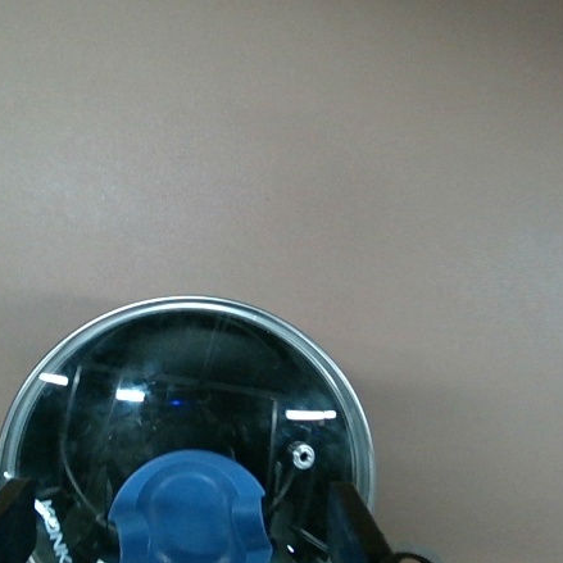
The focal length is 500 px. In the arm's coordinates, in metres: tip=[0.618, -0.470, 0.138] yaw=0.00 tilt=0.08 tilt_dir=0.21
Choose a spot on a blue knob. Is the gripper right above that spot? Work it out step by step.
Blue knob: at (190, 527)
Going straight down, the gripper lands at: (182, 475)
Error right in the picture: about 0.002 m
Error up in the picture: about -0.019 m
Picture right, in the arm's axes = (cos(yaw), sin(yaw)) = (cos(0.00), sin(0.00)) = (1.000, 0.000)
Picture up, in the arm's axes = (-sin(yaw), cos(yaw)) = (0.000, 1.000)
Move = error right * picture right + error up * picture up = 0.002 * (1.000, 0.000) + (-0.019) * (0.000, 1.000) = (0.002, -0.019) m
Goal = tip + move = (0.618, -0.470) + (0.002, -0.019) = (0.620, -0.489) m
Distance to move = sqrt(0.002^2 + (-0.019)^2) = 0.019 m
Lined up (within 0.02 m)? 0.019 < 0.02, so yes
